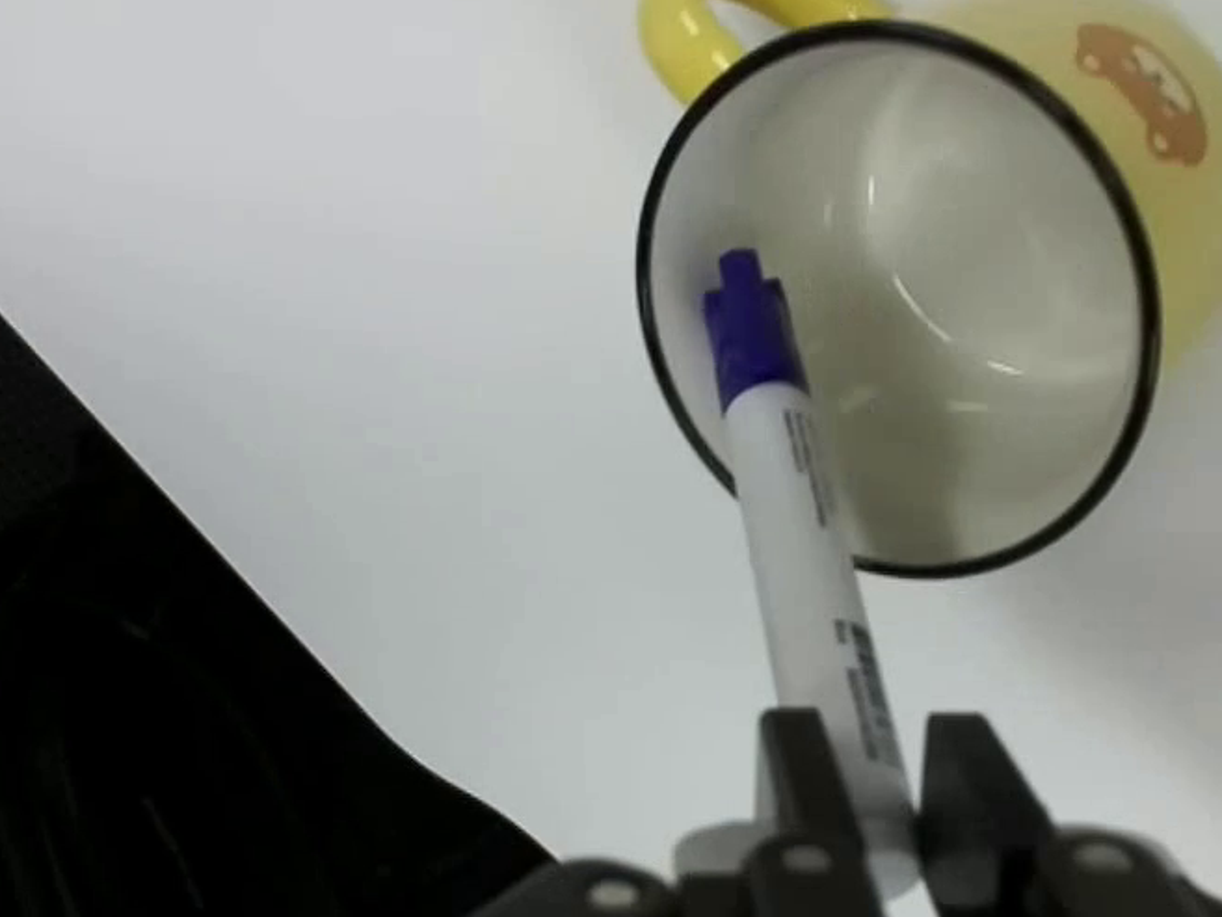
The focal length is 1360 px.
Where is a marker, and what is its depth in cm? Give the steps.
Position in the image: (817, 629)
Opposite edges: (758, 587), (850, 565)
Size in the image = √((850 - 758)² + (587 - 565)²) = 95 px
Physical size ≈ 1.3 cm
Depth = focal length · physical size / size in the image = 1360 · 1.3 / 95 = 18.6 cm
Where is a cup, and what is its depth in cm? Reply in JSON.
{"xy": [981, 168], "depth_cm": 27.8}
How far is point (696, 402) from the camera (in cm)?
26.6
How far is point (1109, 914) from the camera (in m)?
0.12
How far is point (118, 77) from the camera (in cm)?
44.7
